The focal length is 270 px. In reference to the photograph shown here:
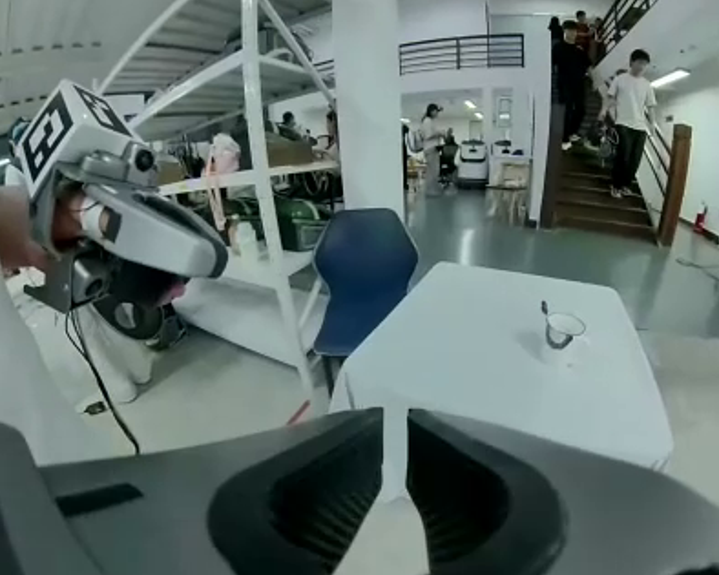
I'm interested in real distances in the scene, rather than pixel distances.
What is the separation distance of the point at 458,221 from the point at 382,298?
2309mm

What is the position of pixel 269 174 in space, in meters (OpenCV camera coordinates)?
(-0.339, -0.410, 0.968)

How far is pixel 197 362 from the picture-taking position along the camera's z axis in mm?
1679

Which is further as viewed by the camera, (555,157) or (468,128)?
(468,128)

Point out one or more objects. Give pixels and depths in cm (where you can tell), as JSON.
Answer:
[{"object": "narrow slit", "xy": [393, 429], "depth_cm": 54.5}, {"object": "spoon", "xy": [546, 311]}]

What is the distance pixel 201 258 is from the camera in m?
0.181

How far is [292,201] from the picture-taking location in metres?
1.362

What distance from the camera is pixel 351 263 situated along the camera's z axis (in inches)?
48.29

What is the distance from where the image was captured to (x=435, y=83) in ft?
17.058

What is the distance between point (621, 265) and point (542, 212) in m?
1.058

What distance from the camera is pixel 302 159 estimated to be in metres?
1.145

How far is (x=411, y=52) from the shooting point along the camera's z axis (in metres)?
5.188

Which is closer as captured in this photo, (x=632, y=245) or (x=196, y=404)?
(x=196, y=404)

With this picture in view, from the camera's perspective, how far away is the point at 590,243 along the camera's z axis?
209.0 cm

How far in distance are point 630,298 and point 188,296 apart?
320.9 cm

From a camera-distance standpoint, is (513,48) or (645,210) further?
(513,48)

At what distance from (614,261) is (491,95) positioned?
190.36 inches

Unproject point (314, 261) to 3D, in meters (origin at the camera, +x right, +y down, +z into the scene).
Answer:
(-0.198, -0.112, 1.219)
